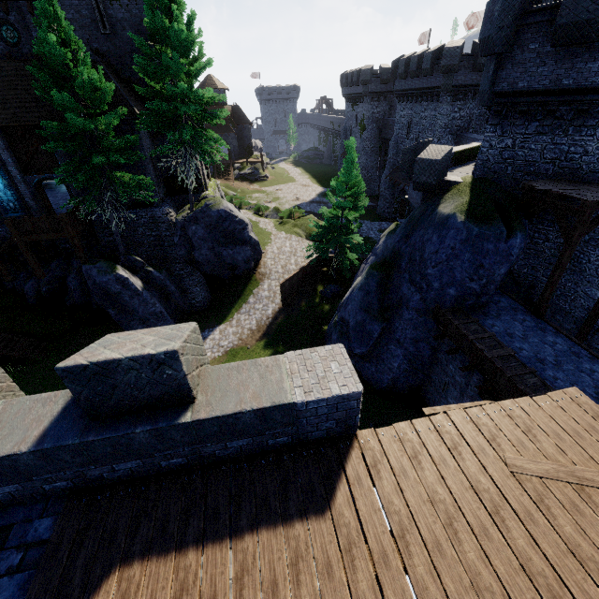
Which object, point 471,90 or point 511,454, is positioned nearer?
point 511,454

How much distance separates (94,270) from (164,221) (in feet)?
18.9

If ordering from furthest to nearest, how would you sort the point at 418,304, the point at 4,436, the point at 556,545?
1. the point at 418,304
2. the point at 4,436
3. the point at 556,545

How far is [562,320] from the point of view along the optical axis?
15.6m

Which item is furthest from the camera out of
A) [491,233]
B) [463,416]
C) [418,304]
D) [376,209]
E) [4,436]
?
[376,209]

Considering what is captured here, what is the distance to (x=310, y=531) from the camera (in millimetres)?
3660

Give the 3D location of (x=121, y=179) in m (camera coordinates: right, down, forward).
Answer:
(-10.51, -7.09, 17.66)

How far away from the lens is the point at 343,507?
3.85m

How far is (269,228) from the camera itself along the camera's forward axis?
106 feet

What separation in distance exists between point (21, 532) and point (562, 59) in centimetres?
1926

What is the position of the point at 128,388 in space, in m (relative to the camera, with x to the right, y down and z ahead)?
(-2.12, 1.11, 3.72)

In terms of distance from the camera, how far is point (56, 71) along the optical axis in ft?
48.9

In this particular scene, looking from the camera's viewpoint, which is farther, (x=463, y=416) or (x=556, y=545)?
(x=463, y=416)

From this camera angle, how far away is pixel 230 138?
57062 millimetres

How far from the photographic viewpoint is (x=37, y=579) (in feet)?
11.1

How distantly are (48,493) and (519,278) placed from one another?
62.5 ft

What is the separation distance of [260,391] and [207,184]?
25.2 metres

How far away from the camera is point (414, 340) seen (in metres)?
15.5

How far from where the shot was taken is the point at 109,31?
18844mm

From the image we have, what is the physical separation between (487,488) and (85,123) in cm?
2101

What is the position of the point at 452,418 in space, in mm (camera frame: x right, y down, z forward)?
(2469, 1925, 4832)

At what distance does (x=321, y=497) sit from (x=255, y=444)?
1.14 metres

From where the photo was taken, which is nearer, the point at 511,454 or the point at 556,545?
the point at 556,545
